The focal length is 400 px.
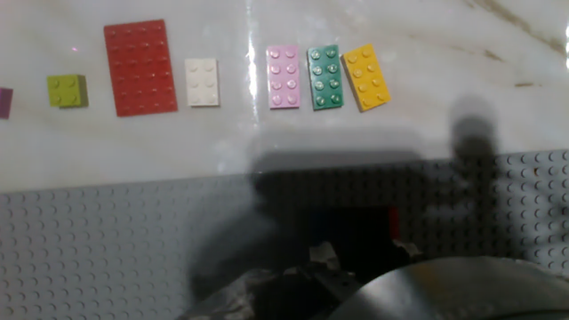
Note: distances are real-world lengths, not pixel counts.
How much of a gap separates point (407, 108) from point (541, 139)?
0.08 metres

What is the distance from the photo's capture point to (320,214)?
0.737 feet

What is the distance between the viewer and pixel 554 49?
0.22 metres

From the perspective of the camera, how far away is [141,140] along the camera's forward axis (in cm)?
22.1

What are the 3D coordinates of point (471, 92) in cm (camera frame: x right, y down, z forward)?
(10.1, -3.9, 22.4)

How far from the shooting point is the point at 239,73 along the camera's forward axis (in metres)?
0.22

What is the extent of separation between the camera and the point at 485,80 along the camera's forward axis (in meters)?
0.22

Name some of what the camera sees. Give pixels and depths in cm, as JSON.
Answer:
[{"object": "red plate", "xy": [136, 68], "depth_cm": 21.6}, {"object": "pink brick", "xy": [284, 77], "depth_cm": 21.4}, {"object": "lime square", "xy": [68, 90], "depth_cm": 20.9}]

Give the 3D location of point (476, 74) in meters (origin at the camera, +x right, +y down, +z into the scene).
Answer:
(0.103, -0.049, 0.223)

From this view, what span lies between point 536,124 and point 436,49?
0.07 m

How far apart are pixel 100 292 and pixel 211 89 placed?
0.13 metres

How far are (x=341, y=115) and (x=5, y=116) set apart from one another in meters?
0.18

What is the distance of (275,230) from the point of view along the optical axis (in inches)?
8.96

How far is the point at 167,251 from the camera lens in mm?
227

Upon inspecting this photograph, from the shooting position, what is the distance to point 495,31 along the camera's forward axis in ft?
0.73
